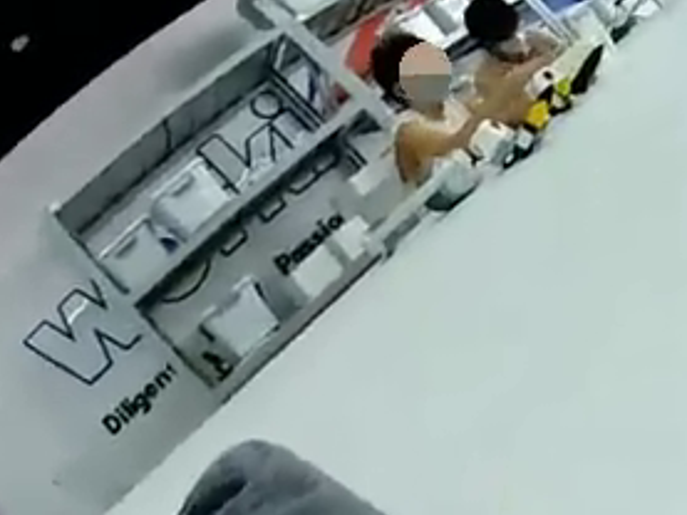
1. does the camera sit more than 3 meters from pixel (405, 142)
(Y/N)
N
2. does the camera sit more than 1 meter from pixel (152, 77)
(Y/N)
Y
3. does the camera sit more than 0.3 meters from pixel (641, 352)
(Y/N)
N
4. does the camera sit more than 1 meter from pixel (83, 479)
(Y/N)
Y
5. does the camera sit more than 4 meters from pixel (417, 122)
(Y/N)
N
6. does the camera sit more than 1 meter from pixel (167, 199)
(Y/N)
Y
